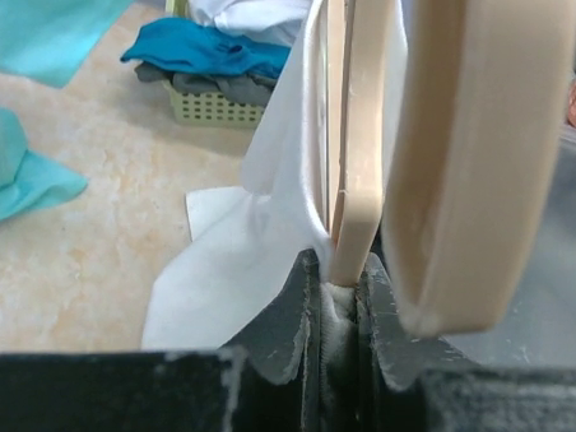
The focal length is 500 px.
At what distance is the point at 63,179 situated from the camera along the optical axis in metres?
0.629

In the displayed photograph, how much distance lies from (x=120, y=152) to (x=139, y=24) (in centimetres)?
24.5

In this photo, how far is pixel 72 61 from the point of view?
43.1cm

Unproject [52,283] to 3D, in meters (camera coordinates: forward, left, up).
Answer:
(0.588, 0.262, -0.075)

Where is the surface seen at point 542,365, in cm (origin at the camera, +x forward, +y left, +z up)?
(61.8, -33.0, -19.4)

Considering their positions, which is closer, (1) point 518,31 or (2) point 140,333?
(1) point 518,31

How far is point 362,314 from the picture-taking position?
0.335ft

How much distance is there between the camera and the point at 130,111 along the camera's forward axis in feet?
2.344

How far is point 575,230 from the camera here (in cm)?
73.3

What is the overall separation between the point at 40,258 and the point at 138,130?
210 mm

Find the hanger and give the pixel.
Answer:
(487, 87)

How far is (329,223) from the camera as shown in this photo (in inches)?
5.43

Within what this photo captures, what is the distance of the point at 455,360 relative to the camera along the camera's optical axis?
0.250ft

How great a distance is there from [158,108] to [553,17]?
72.4 centimetres

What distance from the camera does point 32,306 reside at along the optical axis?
0.573 metres

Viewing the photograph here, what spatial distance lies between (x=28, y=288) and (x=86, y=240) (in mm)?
78

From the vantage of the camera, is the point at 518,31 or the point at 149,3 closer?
the point at 518,31
